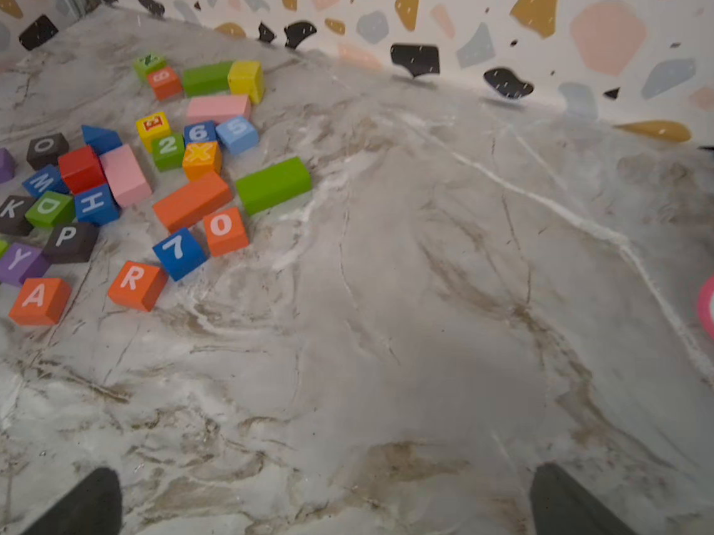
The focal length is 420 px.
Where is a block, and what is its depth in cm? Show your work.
Position in the image: (280, 182)
Opposite edges: (240, 199), (307, 170)
Apparent size = √((307 − 240)² + (199 − 170)²) = 73 px
Physical size ≈ 6.0 cm
Depth = focal length × physical size ÷ apparent size = 420 × 6.0 ÷ 73 = 34.5 cm
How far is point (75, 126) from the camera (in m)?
0.444
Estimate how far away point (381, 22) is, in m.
0.449
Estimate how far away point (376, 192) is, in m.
0.357
